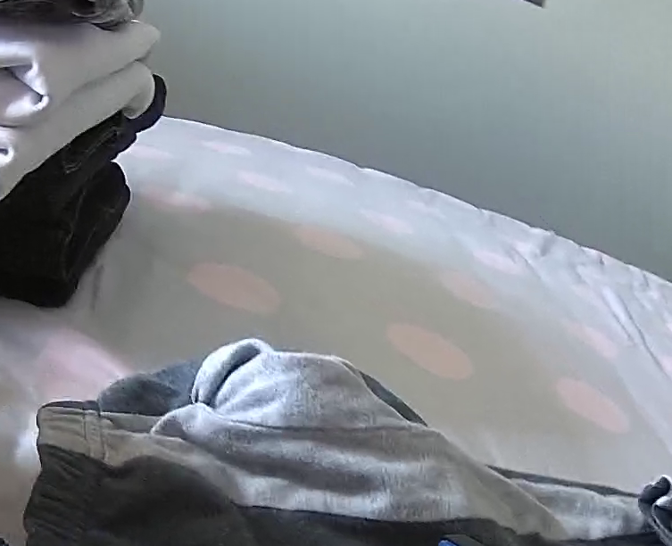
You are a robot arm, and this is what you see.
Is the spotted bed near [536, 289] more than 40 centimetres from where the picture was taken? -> Yes.
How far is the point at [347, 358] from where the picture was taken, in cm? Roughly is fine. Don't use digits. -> Forty-four centimetres.
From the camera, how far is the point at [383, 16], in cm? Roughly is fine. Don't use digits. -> One hundred seventy-eight centimetres.
